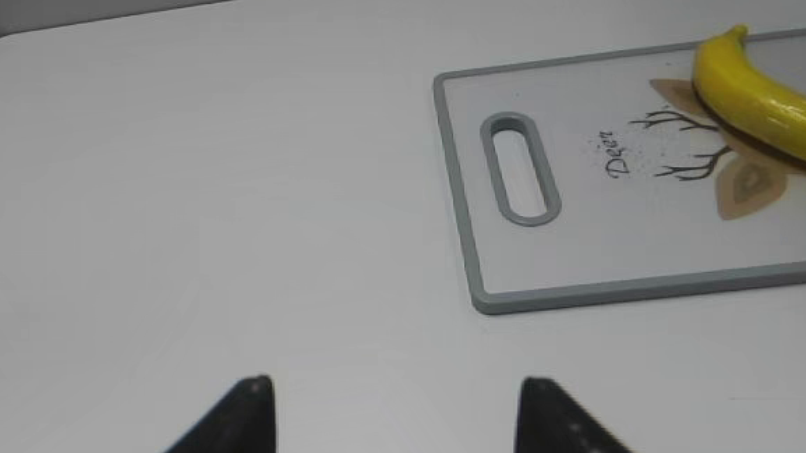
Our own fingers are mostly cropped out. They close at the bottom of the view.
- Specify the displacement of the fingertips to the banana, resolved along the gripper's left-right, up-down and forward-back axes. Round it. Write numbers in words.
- Nine inches to the right, then zero inches up, then fourteen inches forward
